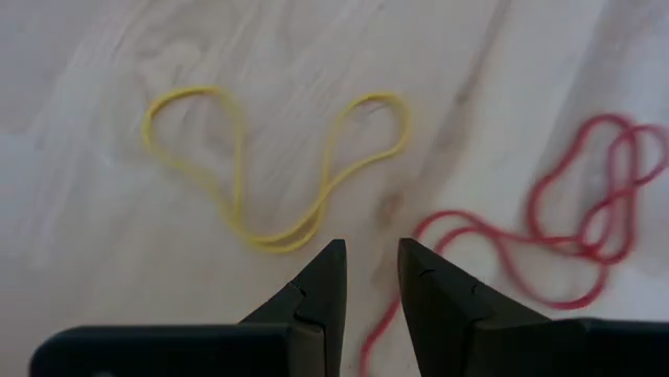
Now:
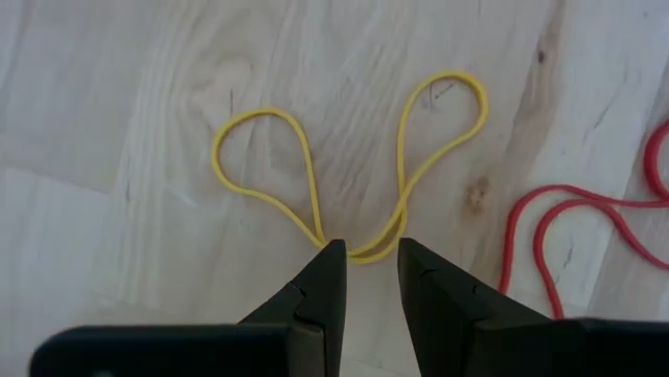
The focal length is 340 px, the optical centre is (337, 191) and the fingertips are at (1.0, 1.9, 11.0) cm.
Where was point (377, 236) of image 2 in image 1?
[292, 227]
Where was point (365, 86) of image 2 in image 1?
[306, 90]
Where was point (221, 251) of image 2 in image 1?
[133, 219]
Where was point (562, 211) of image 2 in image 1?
[459, 234]
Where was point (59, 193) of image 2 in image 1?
out of view
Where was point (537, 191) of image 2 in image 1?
[442, 213]
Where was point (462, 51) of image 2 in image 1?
[395, 80]
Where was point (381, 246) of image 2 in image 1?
[294, 238]
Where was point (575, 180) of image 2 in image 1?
[474, 210]
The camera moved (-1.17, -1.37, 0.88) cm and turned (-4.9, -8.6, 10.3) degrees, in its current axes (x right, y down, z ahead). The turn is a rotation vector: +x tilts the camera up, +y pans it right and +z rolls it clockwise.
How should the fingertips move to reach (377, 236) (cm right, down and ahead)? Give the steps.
Match in image 1: (292, 227)
Lens distortion: small
With the camera's turn undone = (292, 227) rotated by (4.9, 8.6, -10.3) degrees = (348, 201)
Shift in y = 201 - 236 = -35 px
Pixels from centre = 201 - 191 = 10 px
Depth = (focal length · move down - pixels from centre · move ahead) / shift = (340 · (-1.37) - 10 · 0.88) / (-35) = (-465.8 - 8.8) / (-35) = -474.6 / (-35) = 13.6 cm
Right of the camera = (x - centre x) · depth / focal length = (377 - 337) · 13.6 / 340 = 1.6 cm
Down from the camera = (y - centre y) · depth / focal length = (236 - 191) · 13.6 / 340 = 1.8 cm
Offset = (right, down, depth) - fingertips = (1.6, 1.8, 13.6) - (1.0, 1.9, 11.0) = (0.6, -0.1, 2.6) cm
Between the fingers? no
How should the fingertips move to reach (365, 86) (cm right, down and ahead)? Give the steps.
Match in image 1: (306, 90)
Lens distortion: small
With the camera's turn undone = (306, 90) rotated by (4.9, 8.6, -10.3) degrees = (336, 61)
Shift in x = 336 - 365 = -29 px
Pixels from centre = 336 - 337 = -1 px
Depth = (focal length · move right - pixels from centre · move ahead) / shift = (340 · (-1.17) - (-1) · 0.88) / (-29) = (-397.8 - (-0.88)) / (-29) = -396.92 / (-29) = 13.7 cm
Right of the camera = (x - centre x) · depth / focal length = (365 - 337) · 13.7 / 340 = 1.1 cm
Down from the camera = (y - centre y) · depth / focal length = (86 - 191) · 13.7 / 340 = -4.2 cm
Offset = (right, down, depth) - fingertips = (1.1, -4.2, 13.7) - (1.0, 1.9, 11.0) = (0.1, -6.1, 2.7) cm
Between the fingers? no
